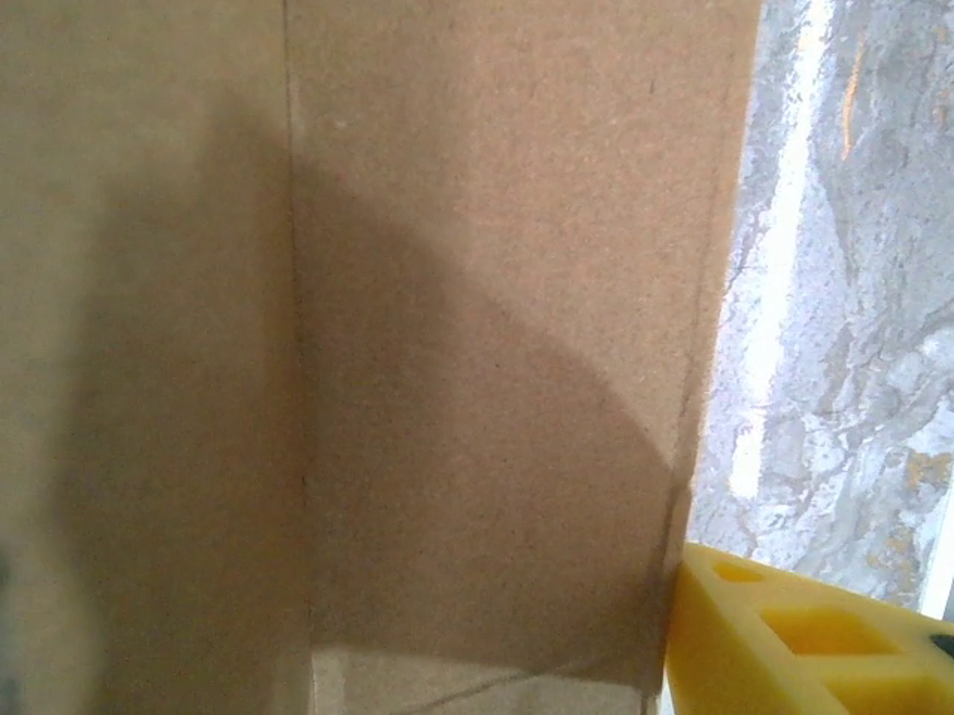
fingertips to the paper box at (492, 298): 0.050 m
